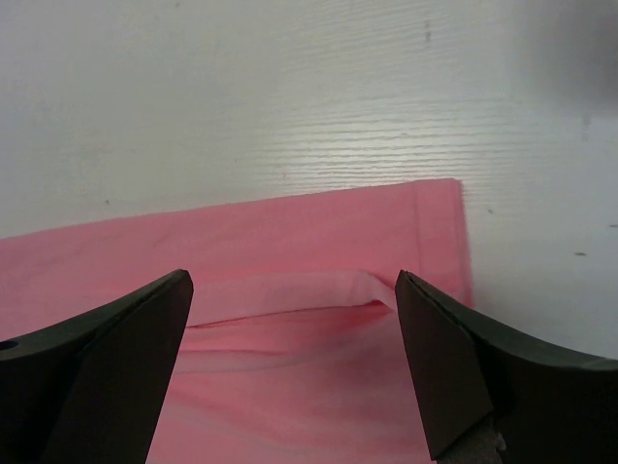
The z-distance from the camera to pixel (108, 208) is 303 millimetres.
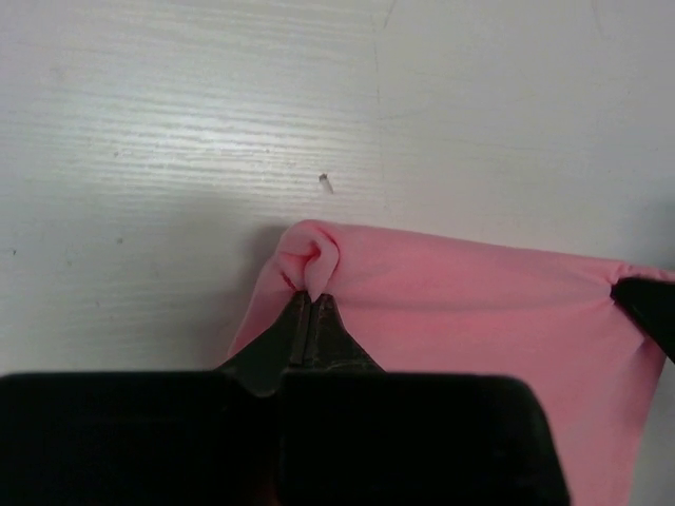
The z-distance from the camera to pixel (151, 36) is 159 millimetres.
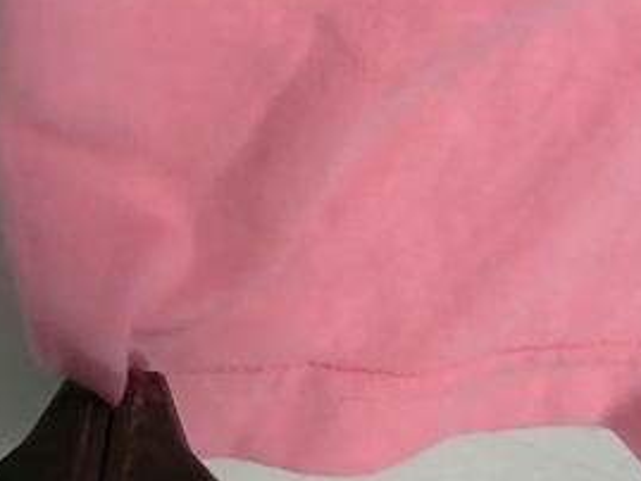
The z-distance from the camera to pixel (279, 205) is 138 millimetres.
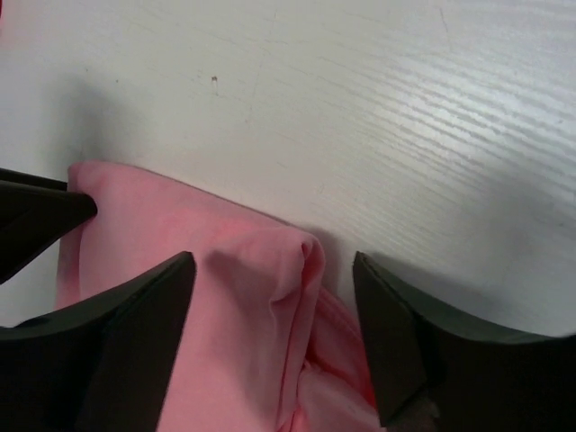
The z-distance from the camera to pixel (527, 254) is 126 millimetres.
